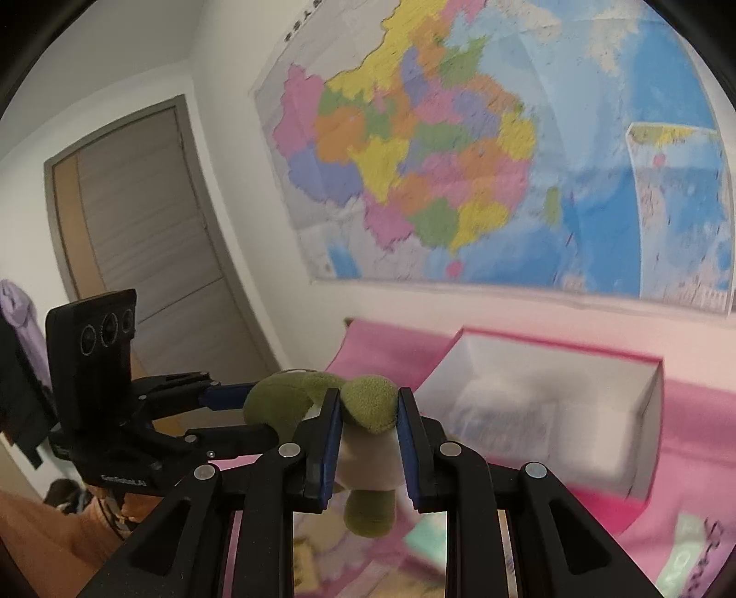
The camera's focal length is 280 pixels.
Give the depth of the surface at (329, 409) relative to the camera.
It's 97 mm away.
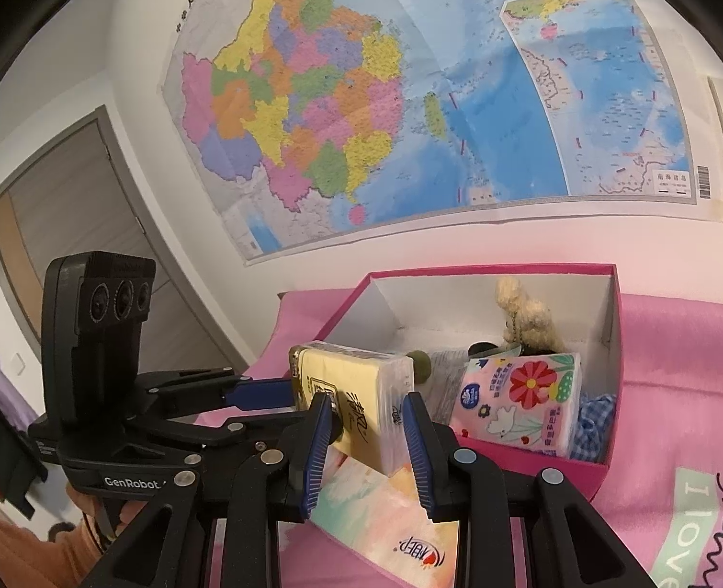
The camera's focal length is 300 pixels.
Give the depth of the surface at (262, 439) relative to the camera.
It's 109 mm away.
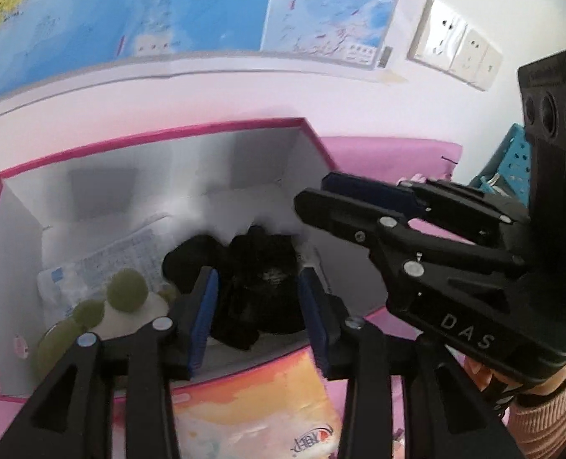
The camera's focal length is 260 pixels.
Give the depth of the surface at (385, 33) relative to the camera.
It's 192 mm away.
